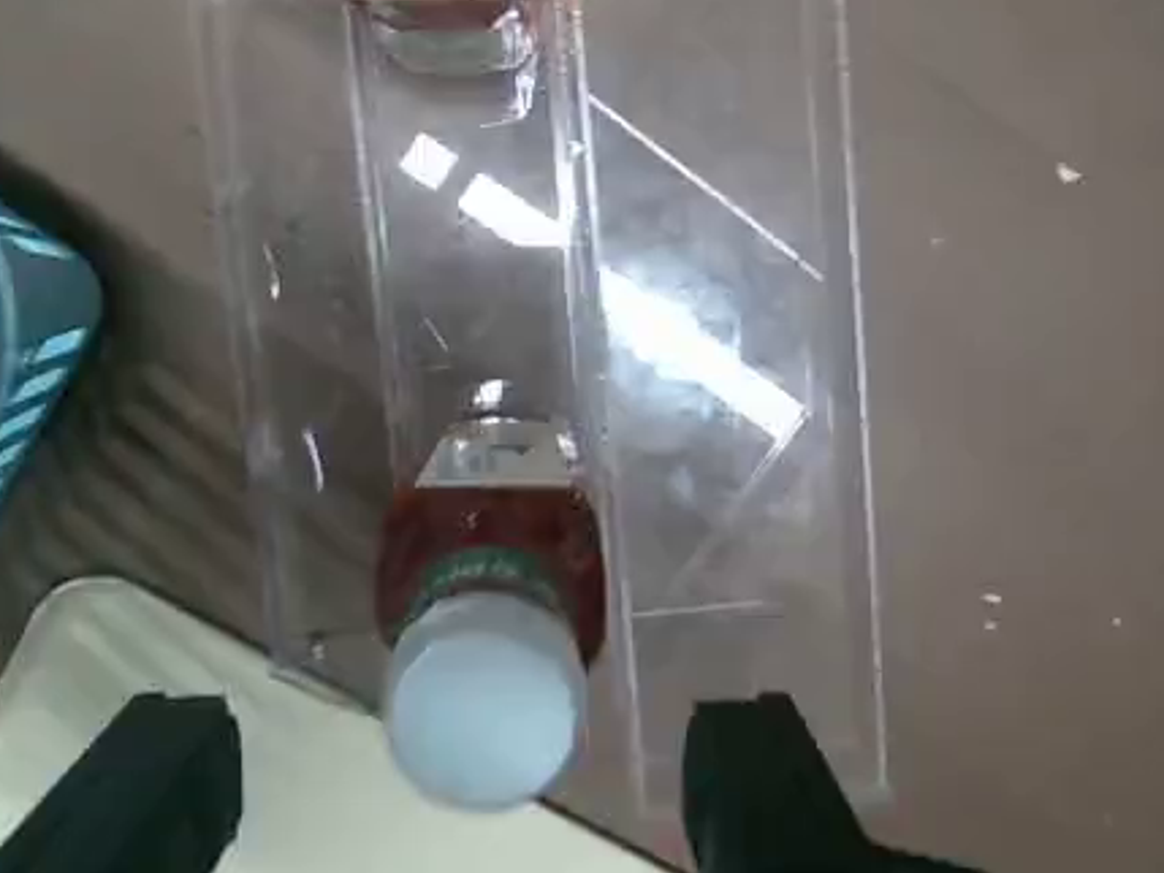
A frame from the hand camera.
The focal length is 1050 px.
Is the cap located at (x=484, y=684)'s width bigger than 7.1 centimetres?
no
